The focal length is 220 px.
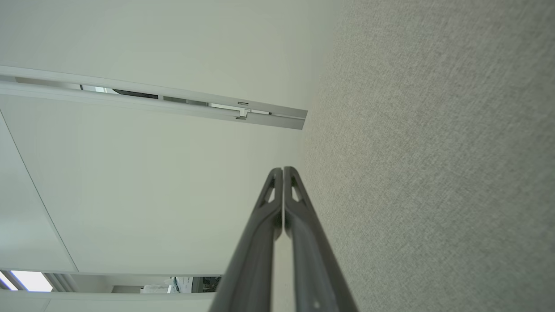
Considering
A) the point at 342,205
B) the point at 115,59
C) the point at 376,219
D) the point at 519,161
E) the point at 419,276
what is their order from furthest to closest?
the point at 115,59, the point at 342,205, the point at 376,219, the point at 419,276, the point at 519,161

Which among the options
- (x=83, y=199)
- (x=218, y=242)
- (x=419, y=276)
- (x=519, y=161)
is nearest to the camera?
(x=519, y=161)

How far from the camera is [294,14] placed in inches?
24.03

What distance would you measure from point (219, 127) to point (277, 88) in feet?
0.78

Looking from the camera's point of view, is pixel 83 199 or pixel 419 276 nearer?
pixel 419 276

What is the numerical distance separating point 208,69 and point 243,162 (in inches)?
14.14

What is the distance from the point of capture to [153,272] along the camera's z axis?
3.861 feet

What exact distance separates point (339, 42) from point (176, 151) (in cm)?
68.5

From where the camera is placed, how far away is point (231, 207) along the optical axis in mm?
981

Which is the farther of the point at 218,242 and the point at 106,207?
the point at 218,242

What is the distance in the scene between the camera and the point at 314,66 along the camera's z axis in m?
0.69

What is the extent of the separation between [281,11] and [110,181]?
2.829 feet

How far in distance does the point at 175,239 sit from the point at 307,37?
1.03 metres

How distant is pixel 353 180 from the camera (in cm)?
23.3

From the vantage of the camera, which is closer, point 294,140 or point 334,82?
point 334,82

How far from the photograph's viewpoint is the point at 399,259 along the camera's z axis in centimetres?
16.9

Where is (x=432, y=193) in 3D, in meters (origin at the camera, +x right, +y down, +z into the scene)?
(0.104, 0.026, 0.149)

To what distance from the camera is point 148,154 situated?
799 mm

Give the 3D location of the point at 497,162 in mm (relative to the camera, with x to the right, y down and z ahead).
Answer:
(116, 4, 114)

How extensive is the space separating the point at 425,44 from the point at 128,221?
3.848 feet

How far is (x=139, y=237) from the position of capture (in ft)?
3.36

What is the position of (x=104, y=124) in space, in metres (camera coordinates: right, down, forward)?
(-0.581, -0.104, 0.723)

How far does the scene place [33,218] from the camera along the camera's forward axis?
0.89m
